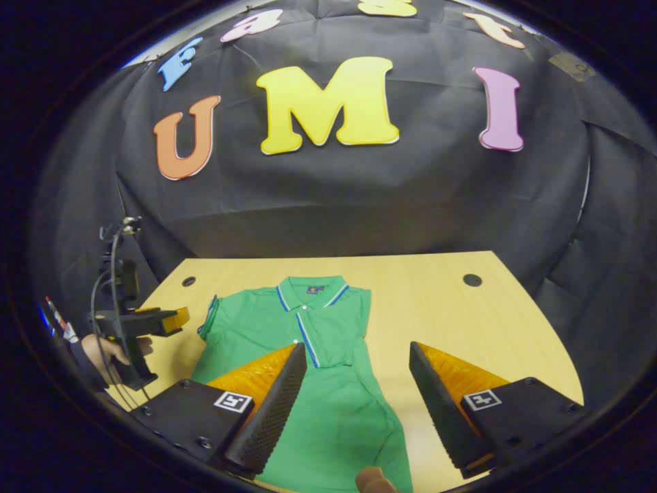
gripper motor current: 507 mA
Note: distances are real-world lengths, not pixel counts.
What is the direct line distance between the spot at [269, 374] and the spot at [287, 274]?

I'd say 20.2 inches.

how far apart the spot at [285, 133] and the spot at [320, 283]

Close to 17.4 inches.

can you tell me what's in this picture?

a green polo shirt lies on a light wooden table between two gripper jaws, with colourful letters on a black cloth backdrop behind it.

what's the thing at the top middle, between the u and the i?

a big letter m

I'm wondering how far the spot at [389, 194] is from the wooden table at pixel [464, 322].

Estimated: 15.2 inches.

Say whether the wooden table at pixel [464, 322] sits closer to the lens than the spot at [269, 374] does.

Nope

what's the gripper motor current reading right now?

the gripper motor current is 507 mA.

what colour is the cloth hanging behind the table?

black

